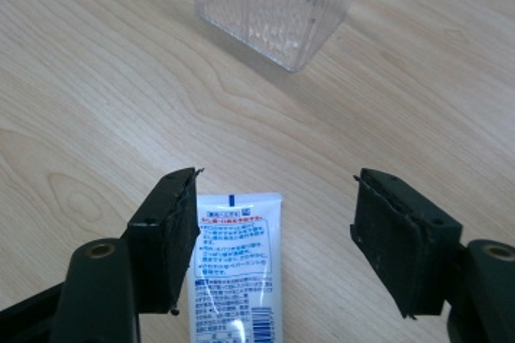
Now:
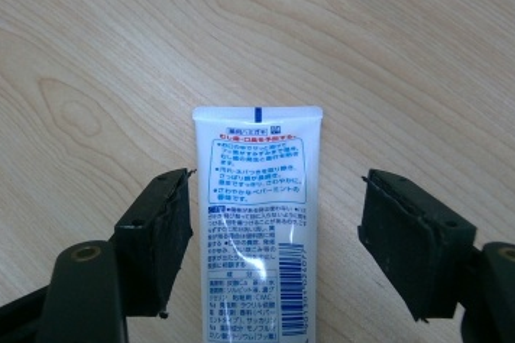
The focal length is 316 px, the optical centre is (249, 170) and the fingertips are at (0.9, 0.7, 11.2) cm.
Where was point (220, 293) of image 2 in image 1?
out of view
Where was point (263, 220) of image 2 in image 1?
[239, 289]
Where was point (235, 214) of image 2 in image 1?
[216, 286]
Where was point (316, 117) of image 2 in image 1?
[277, 201]
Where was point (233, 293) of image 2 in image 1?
out of view
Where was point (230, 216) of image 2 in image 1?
[213, 287]
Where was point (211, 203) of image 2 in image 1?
[197, 277]
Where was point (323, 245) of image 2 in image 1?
[287, 304]
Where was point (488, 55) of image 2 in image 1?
[402, 146]
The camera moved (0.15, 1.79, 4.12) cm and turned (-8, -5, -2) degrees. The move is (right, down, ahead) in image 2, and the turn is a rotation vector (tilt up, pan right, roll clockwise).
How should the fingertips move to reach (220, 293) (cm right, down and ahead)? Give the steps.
In image 1: out of view, so can't triangulate
Depth by eye: about 12.0 cm
Right of the camera = (x - centre x) * depth / focal length = (220 - 249) * 12.0 / 316 = -1.1 cm
Down from the camera = (y - centre y) * depth / focal length = (293 - 170) * 12.0 / 316 = 4.7 cm
From the fingertips = (right, down, depth) - fingertips = (-1.1, 4.7, 12.0) - (0.9, 0.7, 11.2) = (-2.0, 4.0, 0.8) cm
Would closing now pinch that exact spot? no
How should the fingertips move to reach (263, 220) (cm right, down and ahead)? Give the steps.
In image 1: (239, 289)
Lens distortion: small
Without the rotation = (239, 289) rotated by (8, 5, 2) degrees = (263, 241)
Disparity in y = 241 - 220 = 21 px
Pixels from centre = 241 - 170 = 71 px
Depth = (focal length * move down - pixels from centre * move ahead) / disparity = (316 * 1.79 - 71 * 4.12) / 21 = (565.64 - 292.52) / 21 = 273.12 / 21 = 13.0 cm
Right of the camera = (x - centre x) * depth / focal length = (263 - 249) * 13.0 / 316 = 0.6 cm
Down from the camera = (y - centre y) * depth / focal length = (220 - 170) * 13.0 / 316 = 2.1 cm
From the fingertips = (right, down, depth) - fingertips = (0.6, 2.1, 13.0) - (0.9, 0.7, 11.2) = (-0.3, 1.4, 1.8) cm
Would closing now pinch that exact spot? no
